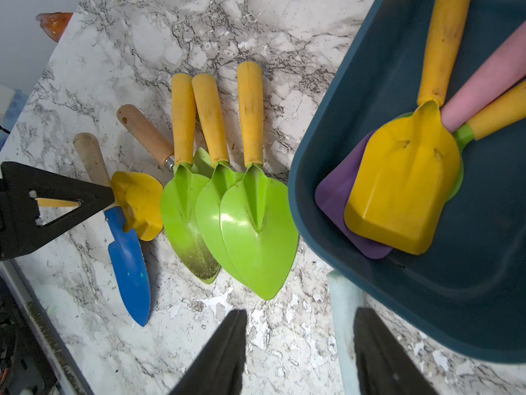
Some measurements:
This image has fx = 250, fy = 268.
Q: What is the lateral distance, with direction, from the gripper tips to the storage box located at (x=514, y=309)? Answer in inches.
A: right 5.0
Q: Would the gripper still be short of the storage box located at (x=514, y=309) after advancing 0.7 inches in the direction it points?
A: yep
